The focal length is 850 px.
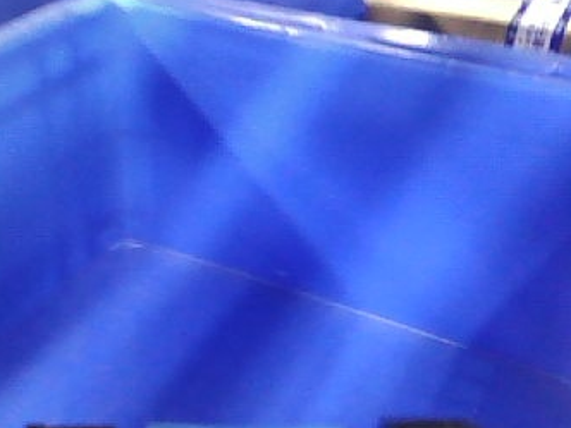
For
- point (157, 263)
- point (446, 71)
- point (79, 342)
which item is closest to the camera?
point (446, 71)

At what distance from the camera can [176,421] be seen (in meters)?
0.398

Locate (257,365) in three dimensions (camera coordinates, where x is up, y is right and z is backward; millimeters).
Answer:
(-79, -15, -440)

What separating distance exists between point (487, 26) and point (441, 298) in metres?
0.320

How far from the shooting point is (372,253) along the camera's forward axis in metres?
0.464

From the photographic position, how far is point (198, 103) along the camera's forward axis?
47.1 centimetres

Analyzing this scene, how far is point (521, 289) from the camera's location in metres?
0.432

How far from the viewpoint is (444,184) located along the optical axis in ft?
1.403

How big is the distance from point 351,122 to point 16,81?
164 millimetres

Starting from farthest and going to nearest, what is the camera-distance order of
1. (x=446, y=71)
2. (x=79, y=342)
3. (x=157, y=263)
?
(x=157, y=263), (x=79, y=342), (x=446, y=71)

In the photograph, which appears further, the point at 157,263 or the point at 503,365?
the point at 157,263

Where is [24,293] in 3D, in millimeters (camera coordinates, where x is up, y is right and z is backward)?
(-42, -139, -450)

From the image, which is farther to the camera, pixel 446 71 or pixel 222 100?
pixel 222 100

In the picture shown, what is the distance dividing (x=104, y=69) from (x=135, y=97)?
0.025m

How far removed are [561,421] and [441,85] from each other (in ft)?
0.561

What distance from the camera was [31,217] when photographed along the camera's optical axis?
44.2 centimetres

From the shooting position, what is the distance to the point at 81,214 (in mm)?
484

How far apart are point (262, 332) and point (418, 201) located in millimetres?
110

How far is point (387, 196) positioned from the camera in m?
0.445

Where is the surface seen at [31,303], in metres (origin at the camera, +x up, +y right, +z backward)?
(-0.049, -0.138, -0.457)

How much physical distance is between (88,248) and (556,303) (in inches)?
10.24

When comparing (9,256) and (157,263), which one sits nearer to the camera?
(9,256)

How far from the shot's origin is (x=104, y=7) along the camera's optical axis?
0.455 metres
